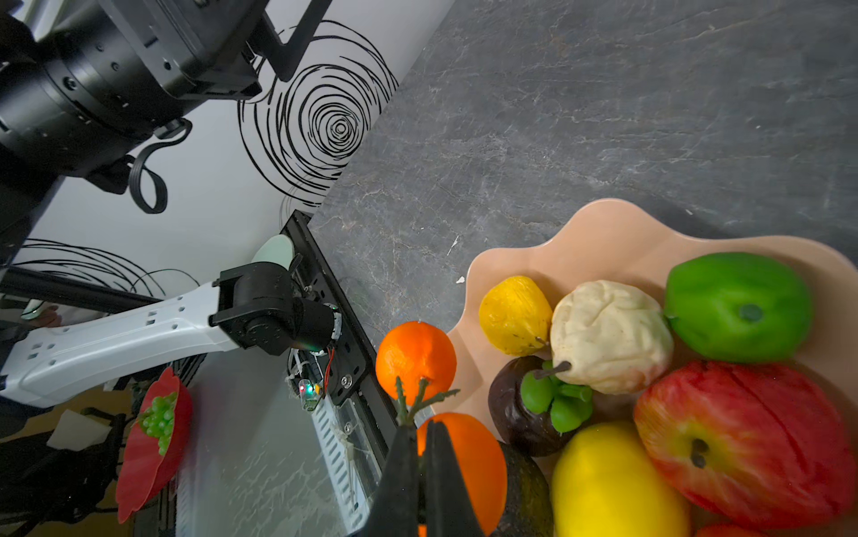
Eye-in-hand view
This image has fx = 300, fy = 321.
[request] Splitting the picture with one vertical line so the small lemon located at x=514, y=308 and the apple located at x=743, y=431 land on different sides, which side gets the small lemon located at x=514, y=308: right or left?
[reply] left
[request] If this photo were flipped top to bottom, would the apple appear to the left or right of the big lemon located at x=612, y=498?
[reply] right
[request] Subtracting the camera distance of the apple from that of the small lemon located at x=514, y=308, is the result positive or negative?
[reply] positive
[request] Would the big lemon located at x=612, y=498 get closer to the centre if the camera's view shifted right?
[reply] yes
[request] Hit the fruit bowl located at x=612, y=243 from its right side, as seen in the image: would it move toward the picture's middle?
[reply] yes
